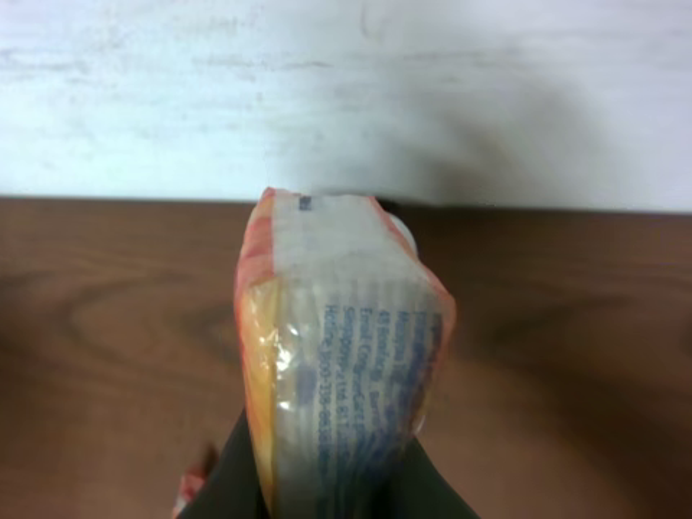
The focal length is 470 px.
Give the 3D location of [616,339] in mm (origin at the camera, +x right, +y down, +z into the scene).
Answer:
(179, 53, 326)

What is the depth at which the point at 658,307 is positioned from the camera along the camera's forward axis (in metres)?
0.334

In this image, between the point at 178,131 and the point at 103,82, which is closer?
the point at 103,82

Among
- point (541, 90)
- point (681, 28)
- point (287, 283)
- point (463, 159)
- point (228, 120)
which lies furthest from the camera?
point (463, 159)

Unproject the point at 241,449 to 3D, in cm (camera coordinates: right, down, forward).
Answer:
(-1.5, 2.7, 6.5)

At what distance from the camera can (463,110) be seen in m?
0.267

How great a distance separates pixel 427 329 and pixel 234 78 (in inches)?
9.13

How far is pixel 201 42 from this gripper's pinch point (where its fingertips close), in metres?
0.210

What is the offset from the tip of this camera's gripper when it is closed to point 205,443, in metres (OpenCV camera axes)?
(-0.086, 0.088, 0.210)

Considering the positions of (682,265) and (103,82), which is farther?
(682,265)

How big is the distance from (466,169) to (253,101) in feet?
0.480

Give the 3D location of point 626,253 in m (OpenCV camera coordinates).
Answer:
(0.200, -0.005, 0.351)

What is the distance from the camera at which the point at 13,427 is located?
0.312 m

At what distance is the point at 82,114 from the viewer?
28.8cm

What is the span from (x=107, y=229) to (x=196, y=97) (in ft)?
0.554

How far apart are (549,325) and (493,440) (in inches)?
3.46

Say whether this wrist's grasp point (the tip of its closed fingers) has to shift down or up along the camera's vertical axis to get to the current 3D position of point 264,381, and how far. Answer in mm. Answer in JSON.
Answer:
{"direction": "up", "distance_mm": 19}

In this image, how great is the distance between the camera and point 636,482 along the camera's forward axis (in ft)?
0.956

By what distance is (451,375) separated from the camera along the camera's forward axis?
320 millimetres

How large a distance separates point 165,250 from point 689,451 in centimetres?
37.8

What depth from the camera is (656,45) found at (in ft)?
0.731

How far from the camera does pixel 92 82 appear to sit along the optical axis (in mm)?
261

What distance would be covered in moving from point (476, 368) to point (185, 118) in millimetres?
250

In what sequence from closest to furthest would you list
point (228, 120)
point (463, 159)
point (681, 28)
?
point (681, 28) < point (228, 120) < point (463, 159)

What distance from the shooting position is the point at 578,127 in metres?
0.275

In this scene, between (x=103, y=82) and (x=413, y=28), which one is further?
(x=103, y=82)

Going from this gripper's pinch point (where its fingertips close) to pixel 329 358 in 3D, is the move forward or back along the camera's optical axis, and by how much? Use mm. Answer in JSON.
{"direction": "back", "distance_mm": 35}
